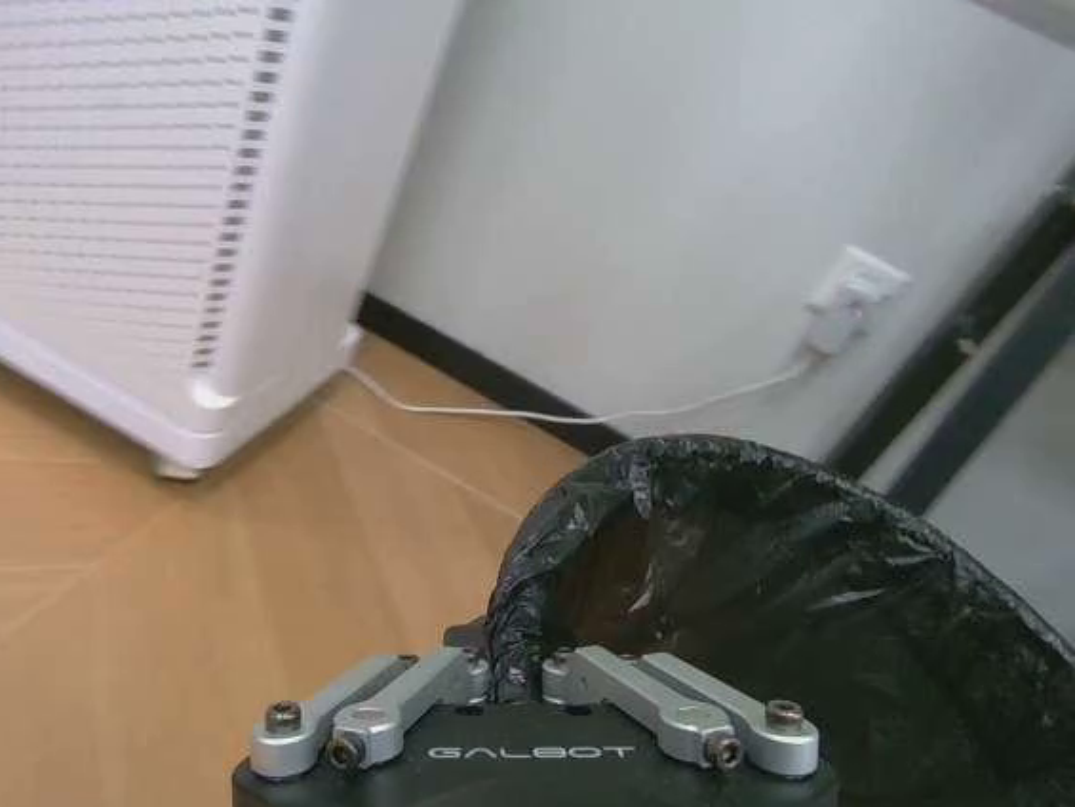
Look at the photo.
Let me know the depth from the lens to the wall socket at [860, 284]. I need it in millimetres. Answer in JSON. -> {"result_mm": 915}
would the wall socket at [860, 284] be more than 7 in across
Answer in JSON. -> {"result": false}
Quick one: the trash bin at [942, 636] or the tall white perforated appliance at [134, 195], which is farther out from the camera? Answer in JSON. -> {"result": "tall white perforated appliance"}
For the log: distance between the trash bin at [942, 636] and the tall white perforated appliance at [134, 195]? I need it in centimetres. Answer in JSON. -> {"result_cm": 62.2}
